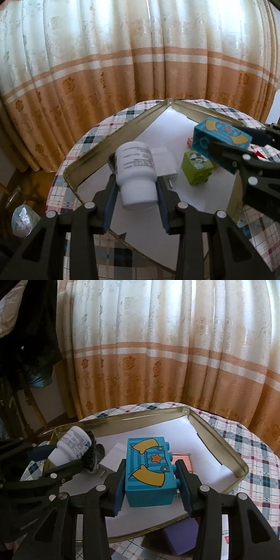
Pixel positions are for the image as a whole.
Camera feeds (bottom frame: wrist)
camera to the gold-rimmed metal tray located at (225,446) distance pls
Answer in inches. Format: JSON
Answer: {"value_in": 7.4}
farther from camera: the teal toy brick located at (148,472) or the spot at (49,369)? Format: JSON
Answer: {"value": "spot at (49,369)"}
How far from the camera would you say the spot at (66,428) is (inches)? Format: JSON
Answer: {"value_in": 8.8}
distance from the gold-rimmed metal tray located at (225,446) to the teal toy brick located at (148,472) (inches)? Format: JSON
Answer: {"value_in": 6.6}
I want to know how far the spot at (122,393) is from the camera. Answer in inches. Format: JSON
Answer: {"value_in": 29.3}
